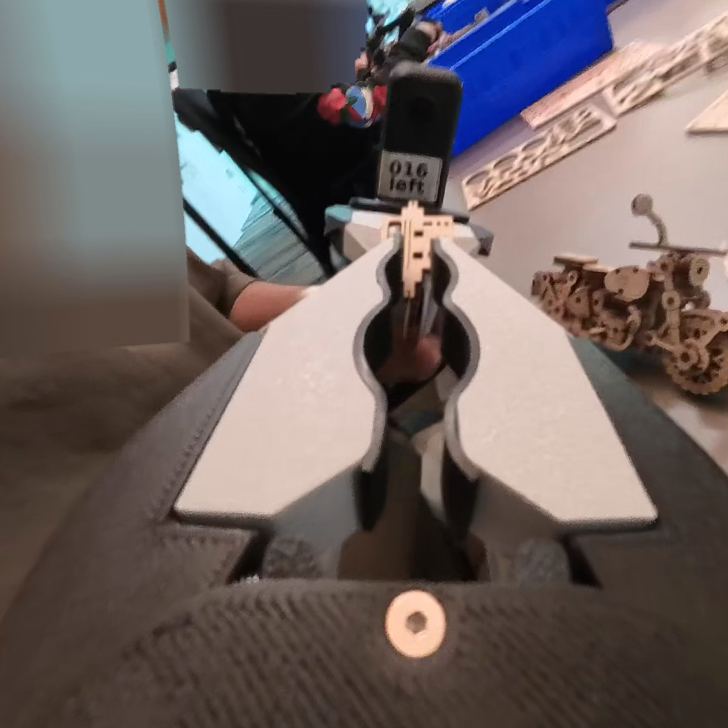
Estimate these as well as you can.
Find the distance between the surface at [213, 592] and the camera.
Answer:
I'd say 62 mm.
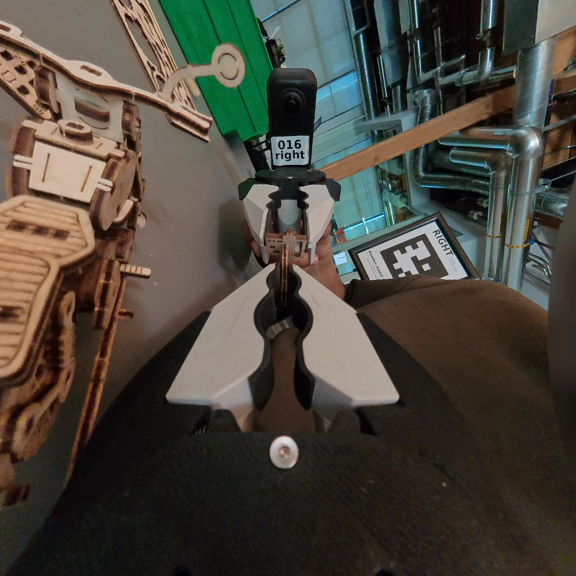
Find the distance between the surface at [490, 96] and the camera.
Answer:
I'd say 2264 mm.
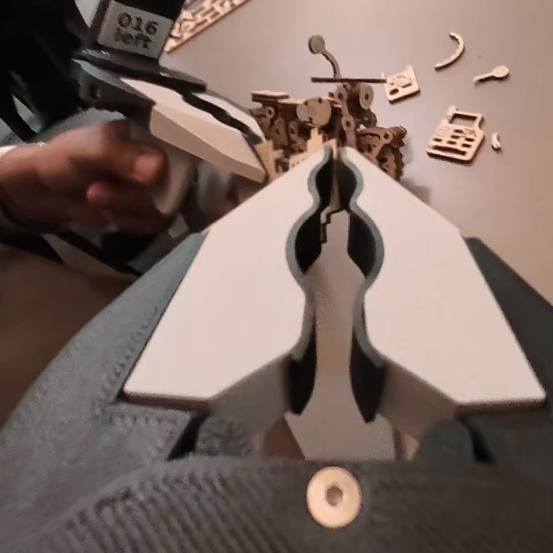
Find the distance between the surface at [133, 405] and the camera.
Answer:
I'd say 72 mm.
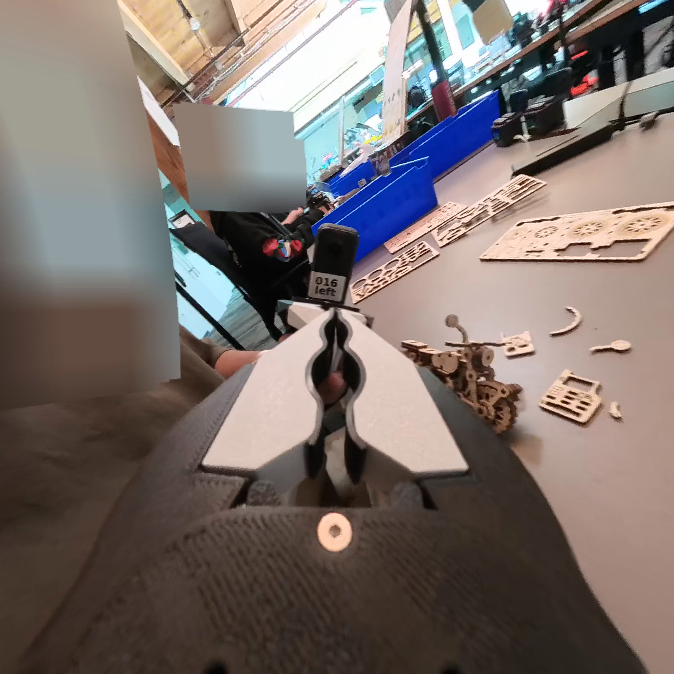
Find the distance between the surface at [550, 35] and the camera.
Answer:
I'd say 1675 mm.
